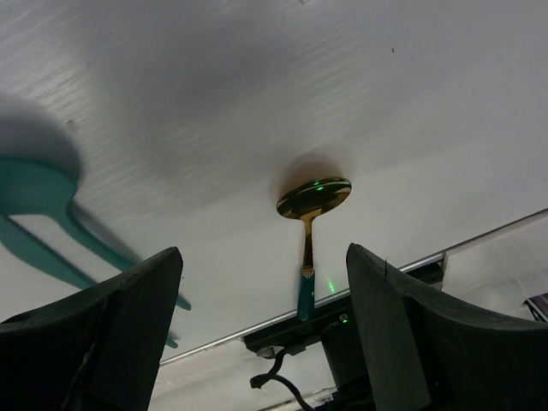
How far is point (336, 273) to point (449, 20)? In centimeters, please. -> That's roughly 19.9 centimeters.
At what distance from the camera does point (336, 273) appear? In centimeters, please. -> 28.1 centimeters or so.
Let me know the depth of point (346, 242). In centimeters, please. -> That's 24.3 centimeters.
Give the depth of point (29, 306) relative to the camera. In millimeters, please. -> It's roughly 204 millimeters from the lens.
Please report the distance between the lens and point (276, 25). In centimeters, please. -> Its depth is about 11.4 centimeters.
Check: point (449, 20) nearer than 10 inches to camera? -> yes
